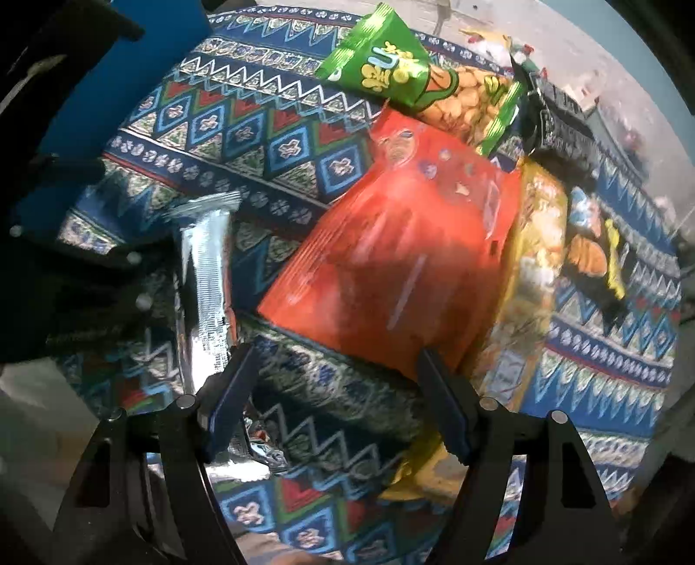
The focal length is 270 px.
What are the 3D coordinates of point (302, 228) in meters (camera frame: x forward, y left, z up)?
(0.149, 0.019, 0.030)

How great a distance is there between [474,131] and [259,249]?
6.04 inches

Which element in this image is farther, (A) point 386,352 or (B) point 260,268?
(B) point 260,268

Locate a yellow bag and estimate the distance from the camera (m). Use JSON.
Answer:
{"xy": [539, 260], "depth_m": 0.114}

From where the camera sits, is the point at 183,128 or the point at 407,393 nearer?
the point at 407,393

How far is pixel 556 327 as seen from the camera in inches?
5.47

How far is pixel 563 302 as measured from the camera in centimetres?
14.2

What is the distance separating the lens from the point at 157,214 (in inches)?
5.61

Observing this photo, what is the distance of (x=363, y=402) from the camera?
0.128 m

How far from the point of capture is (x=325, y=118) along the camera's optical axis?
0.161 m

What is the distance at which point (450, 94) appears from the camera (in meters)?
0.122

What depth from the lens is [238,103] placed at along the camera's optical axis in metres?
0.159

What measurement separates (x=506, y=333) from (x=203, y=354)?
0.475 feet

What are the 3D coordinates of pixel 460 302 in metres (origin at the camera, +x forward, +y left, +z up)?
(0.116, -0.058, -0.010)

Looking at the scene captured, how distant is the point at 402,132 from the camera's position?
0.135 m

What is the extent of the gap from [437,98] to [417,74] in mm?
19

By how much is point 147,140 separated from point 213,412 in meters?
0.196

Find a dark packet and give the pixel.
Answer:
[560,121]

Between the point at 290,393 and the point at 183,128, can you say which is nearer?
the point at 290,393
